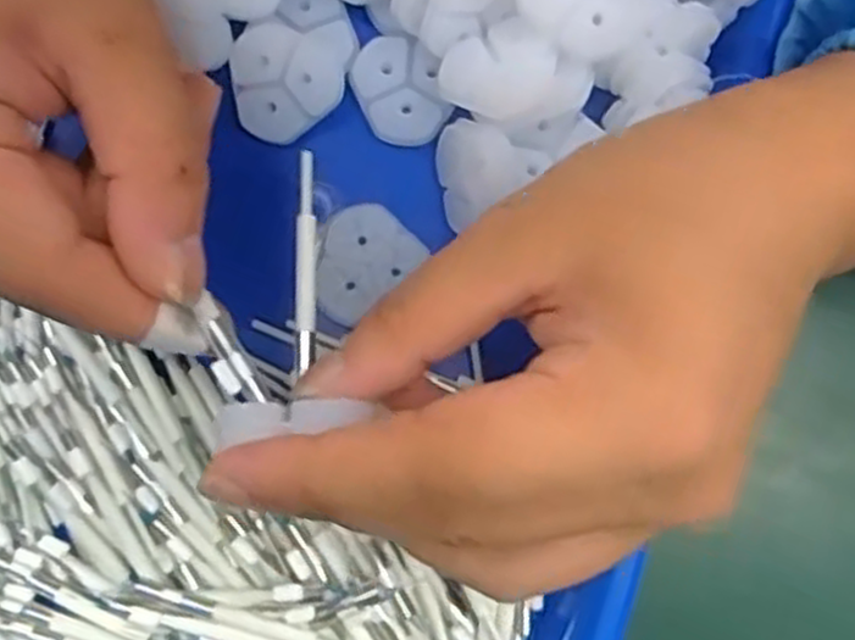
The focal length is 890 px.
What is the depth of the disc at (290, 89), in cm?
29.0
